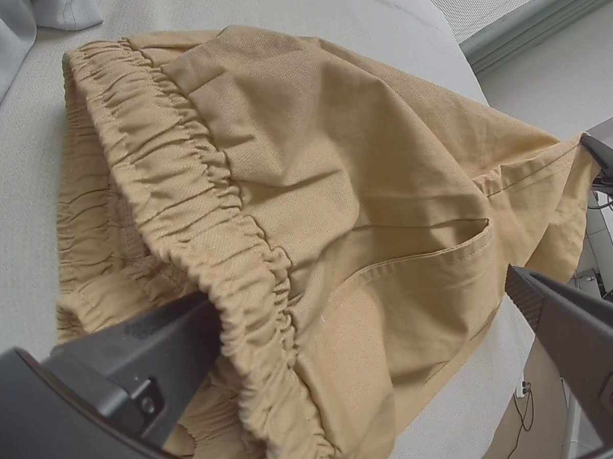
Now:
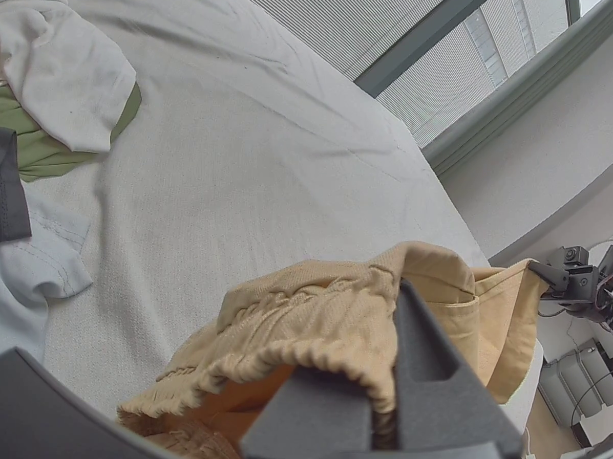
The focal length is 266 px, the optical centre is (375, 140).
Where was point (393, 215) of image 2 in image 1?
[436, 75]
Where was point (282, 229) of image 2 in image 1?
[330, 36]
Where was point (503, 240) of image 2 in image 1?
hidden
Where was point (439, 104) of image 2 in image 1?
out of view
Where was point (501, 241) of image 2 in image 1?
hidden
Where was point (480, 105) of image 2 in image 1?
[525, 6]
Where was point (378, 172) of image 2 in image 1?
[421, 35]
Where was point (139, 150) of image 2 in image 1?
out of view
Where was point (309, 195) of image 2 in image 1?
[357, 21]
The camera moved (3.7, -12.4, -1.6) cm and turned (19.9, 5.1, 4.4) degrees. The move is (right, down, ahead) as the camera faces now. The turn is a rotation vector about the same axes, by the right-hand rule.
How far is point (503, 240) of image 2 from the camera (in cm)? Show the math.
Same point in image 1: hidden, so can't triangulate
Depth by eye: about 180.7 cm
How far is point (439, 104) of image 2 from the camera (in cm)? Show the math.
Same point in image 1: out of view, so can't triangulate
Depth by eye: about 175.1 cm
